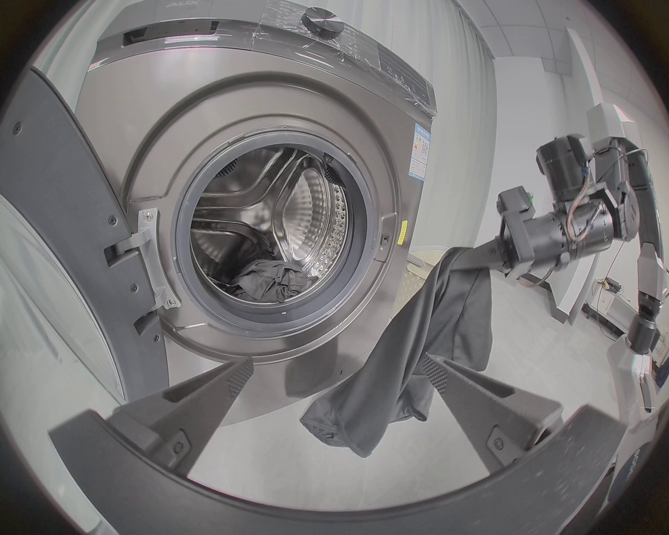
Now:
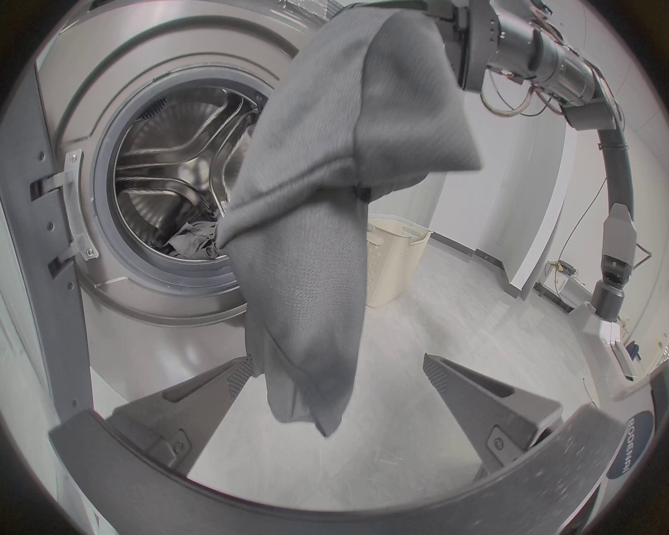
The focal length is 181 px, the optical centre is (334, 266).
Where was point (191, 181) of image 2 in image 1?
[252, 222]
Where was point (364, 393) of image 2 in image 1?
[410, 426]
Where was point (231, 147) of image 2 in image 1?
[290, 191]
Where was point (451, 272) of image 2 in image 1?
[498, 298]
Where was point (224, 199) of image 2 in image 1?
[283, 237]
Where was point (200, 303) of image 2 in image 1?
[272, 343]
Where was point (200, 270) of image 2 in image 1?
[271, 313]
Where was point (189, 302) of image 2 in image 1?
[262, 343]
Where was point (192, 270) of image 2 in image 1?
[264, 313]
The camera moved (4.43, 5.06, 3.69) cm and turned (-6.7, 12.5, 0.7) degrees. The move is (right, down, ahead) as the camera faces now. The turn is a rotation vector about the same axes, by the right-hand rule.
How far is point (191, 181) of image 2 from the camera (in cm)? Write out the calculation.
In image 1: (252, 222)
Lens distortion: too large to triangulate
Depth by eye ~ 36.7 cm
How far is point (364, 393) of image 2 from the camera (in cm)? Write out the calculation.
In image 1: (410, 426)
Lens distortion: too large to triangulate
Depth by eye ~ 45.4 cm
